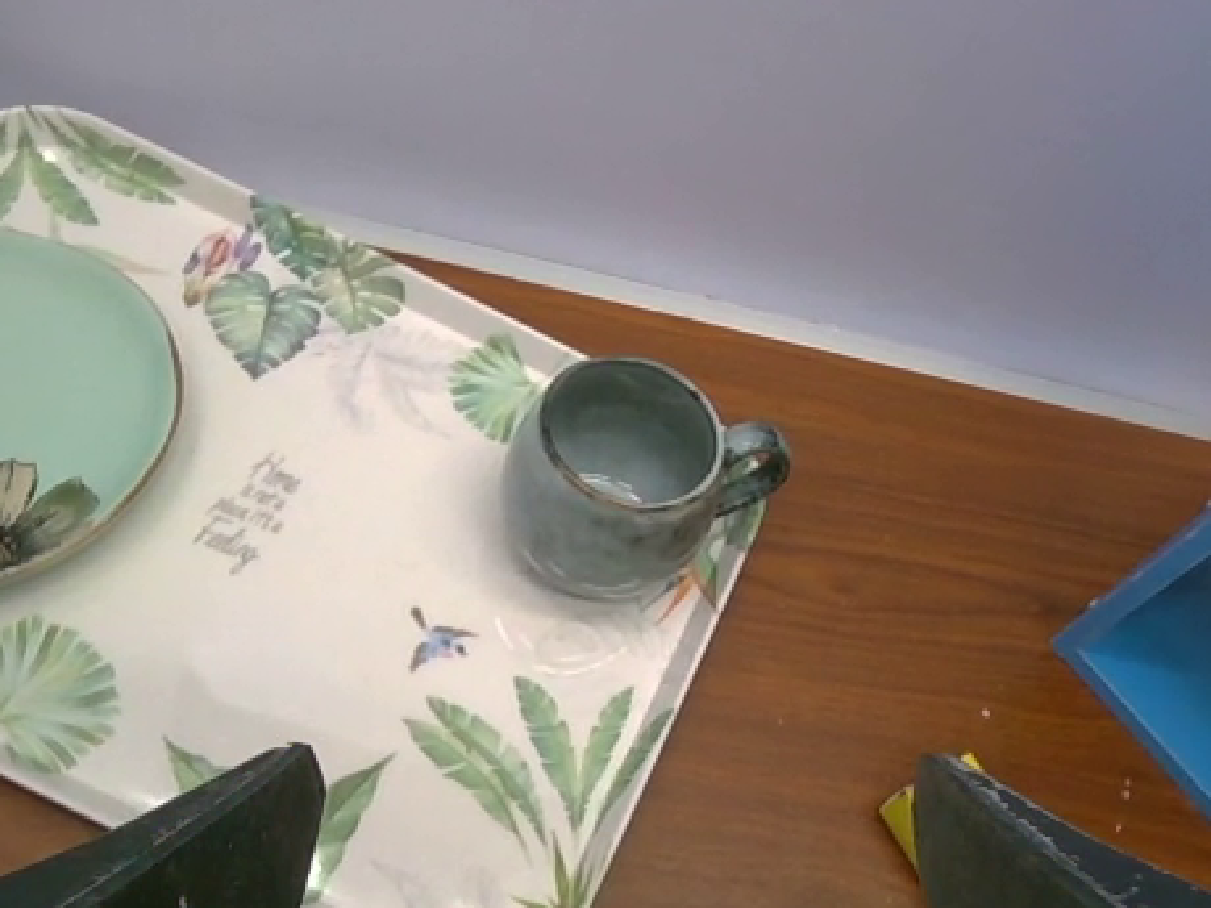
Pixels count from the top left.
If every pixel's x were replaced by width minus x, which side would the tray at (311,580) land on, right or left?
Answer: right
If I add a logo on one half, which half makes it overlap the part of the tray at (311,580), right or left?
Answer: left
